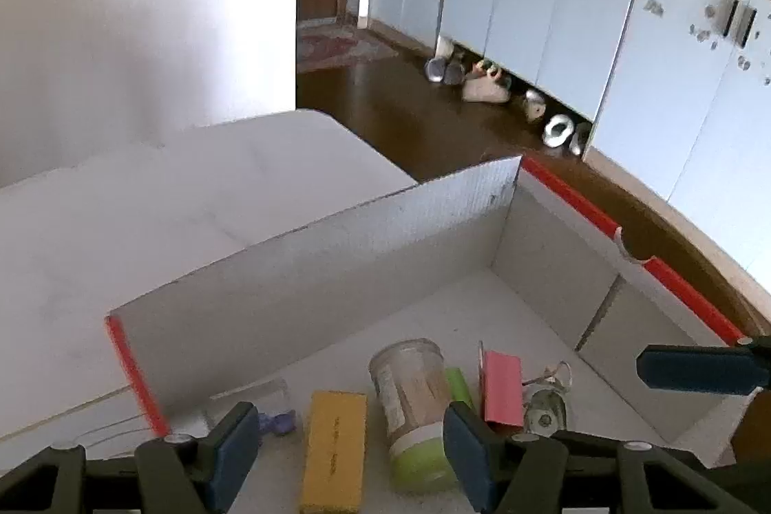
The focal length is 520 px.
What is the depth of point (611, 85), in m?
1.628
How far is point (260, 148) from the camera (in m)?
0.497
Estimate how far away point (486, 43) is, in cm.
205.9
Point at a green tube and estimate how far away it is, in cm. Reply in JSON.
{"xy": [461, 386], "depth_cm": 29.5}
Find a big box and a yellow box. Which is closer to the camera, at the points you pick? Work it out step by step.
Big box: at (330, 272), depth ~ 28.9 cm
Yellow box: at (334, 468), depth ~ 24.9 cm
Depths: 24.9 < 28.9
Closer to the camera: yellow box
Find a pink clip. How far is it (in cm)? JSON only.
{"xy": [502, 396], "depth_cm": 28.0}
